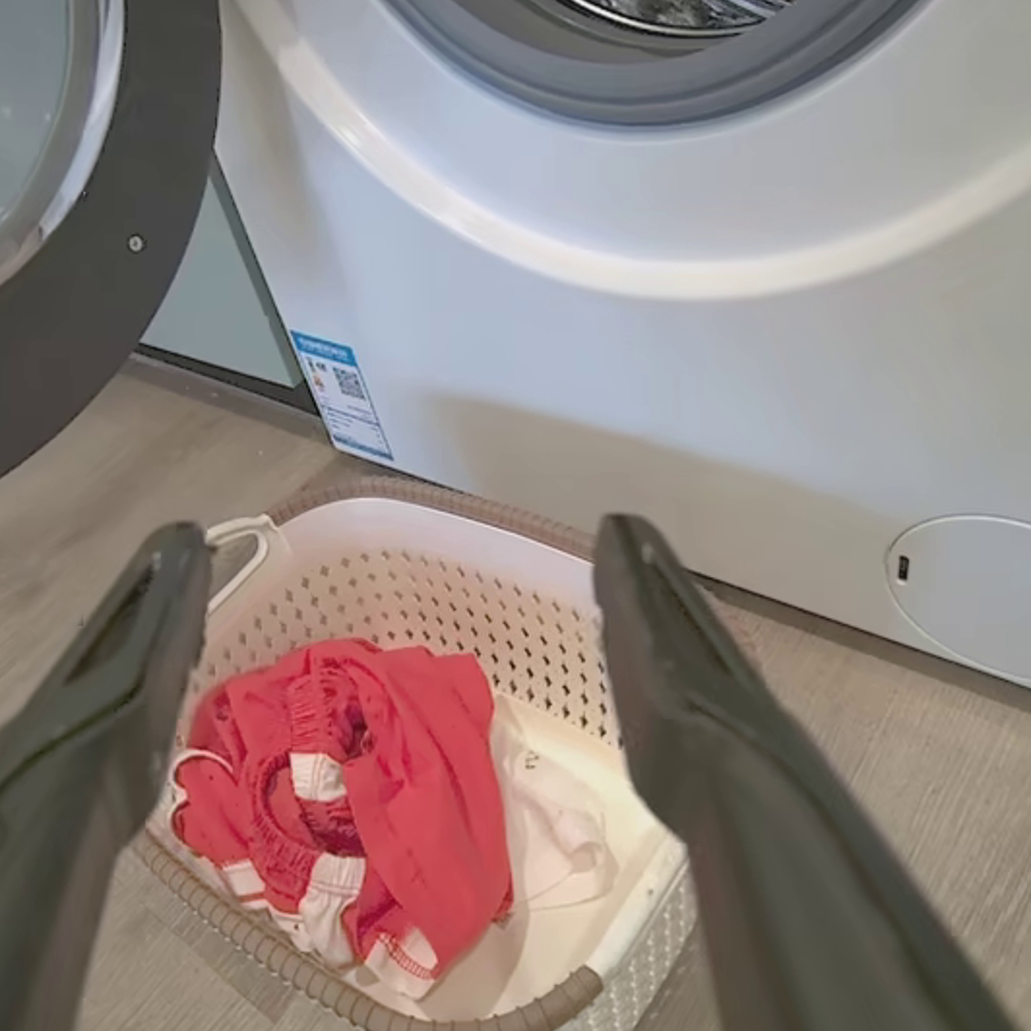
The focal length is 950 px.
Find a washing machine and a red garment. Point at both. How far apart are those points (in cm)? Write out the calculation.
Washing machine: pixel (871, 95), depth ≈ 35.9 cm
Red garment: pixel (338, 774), depth ≈ 43.7 cm
Offset in the image plane ≈ 35.5 cm
Depth offset = 43.7 − 35.9 = 7.8 cm
Distance = √(offset in the image plane² + depth offset²) = √(35.5² + 7.8²) = 36.3 cm
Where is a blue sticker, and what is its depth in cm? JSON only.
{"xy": [328, 367], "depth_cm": 70.7}
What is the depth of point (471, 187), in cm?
51.4
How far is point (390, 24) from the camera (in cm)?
48.0
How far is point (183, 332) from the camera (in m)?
0.832
